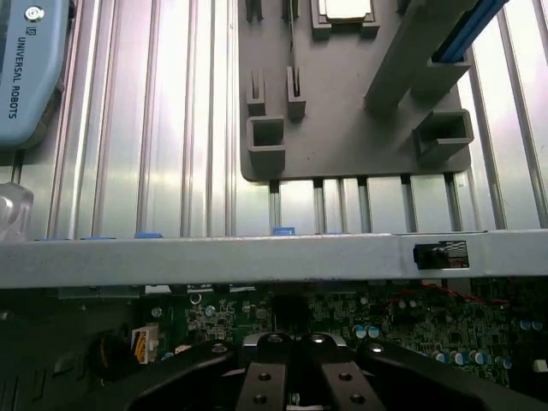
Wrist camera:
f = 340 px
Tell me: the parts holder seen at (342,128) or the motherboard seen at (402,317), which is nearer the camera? The motherboard.
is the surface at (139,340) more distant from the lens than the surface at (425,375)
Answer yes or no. Yes.
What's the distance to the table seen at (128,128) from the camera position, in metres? 0.318 m.
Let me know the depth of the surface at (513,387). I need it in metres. 0.246 m.
